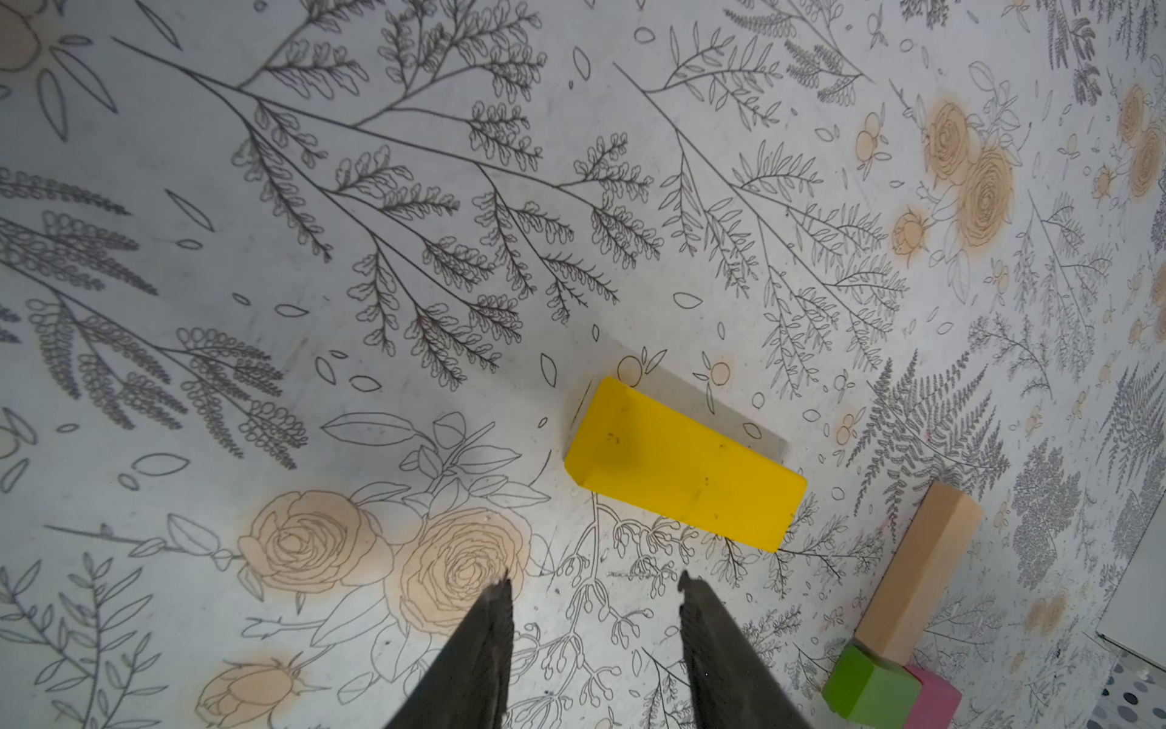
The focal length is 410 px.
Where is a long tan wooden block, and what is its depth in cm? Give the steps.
Location: (949, 517)
Opposite edges: (877, 654), (962, 492)
Apparent size = √((962 − 877)² + (654 − 492)²) = 183 px
Physical size ≈ 8.7 cm
Depth = focal length × physical size / apparent size = 410 × 8.7 / 183 = 19.5 cm
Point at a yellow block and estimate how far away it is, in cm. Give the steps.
Location: (645, 457)
Opposite edges: (666, 516), (707, 428)
Apparent size = √((707 − 666)² + (516 − 428)²) = 97 px
Physical size ≈ 2.9 cm
Depth = focal length × physical size / apparent size = 410 × 2.9 / 97 = 12.3 cm
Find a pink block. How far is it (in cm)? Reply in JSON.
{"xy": [937, 705], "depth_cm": 24.4}
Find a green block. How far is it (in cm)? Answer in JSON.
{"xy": [872, 692], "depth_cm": 20.5}
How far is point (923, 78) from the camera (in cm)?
15.7
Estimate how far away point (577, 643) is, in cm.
14.2
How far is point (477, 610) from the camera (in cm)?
8.3
